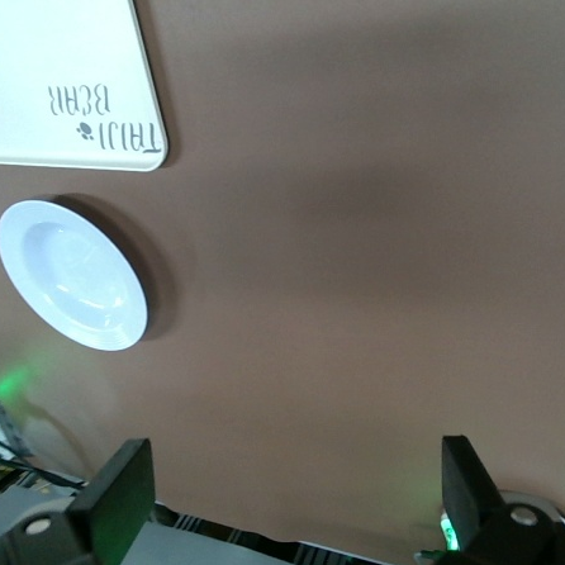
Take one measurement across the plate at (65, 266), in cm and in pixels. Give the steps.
Physical span: about 21.9 cm
Edges: (7, 210), (138, 341)
Apparent span = sqrt((138 - 7)^2 + (341 - 210)^2) = 185 px
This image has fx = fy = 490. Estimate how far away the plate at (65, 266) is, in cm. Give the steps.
Distance = focal length * physical span / apparent span = 490 * 21.9 / 185 = 58.0 cm
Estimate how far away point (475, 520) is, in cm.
11.5
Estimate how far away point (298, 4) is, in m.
0.381
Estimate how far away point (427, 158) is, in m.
0.408
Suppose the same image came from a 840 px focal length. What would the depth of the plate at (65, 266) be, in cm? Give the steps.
Distance = focal length * physical span / apparent span = 840 * 21.9 / 185 = 99.4 cm
